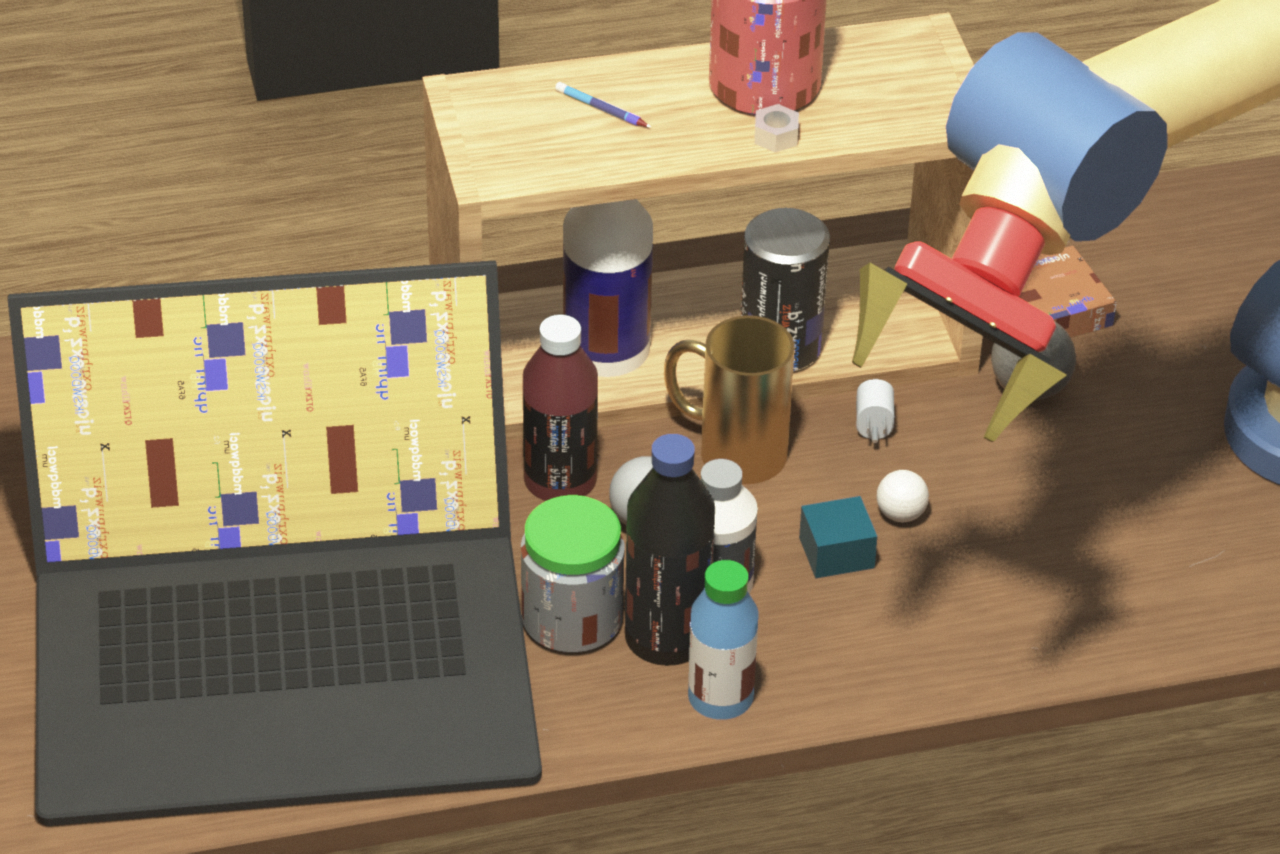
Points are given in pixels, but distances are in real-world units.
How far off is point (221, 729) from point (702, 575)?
360mm

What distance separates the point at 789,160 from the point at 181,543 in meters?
0.535

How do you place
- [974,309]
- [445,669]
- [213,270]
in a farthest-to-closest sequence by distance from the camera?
[213,270], [445,669], [974,309]

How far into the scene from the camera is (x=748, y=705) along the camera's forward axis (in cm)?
244.2

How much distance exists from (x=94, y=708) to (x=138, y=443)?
0.664ft

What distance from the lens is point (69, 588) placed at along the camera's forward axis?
2.503 metres

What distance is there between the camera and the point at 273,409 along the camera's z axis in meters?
2.490

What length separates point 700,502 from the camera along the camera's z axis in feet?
7.821

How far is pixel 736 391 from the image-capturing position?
8.348ft

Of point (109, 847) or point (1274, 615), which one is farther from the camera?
point (1274, 615)

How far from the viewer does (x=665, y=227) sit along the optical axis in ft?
13.583

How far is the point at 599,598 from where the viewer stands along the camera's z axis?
8.013ft

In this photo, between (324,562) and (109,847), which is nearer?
(109,847)

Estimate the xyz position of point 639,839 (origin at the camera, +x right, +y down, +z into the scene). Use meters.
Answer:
(-0.001, 0.421, 3.447)

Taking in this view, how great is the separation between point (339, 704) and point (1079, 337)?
0.707 metres

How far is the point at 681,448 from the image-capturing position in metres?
2.364

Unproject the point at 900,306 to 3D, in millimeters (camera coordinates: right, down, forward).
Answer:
(211, -98, 2737)
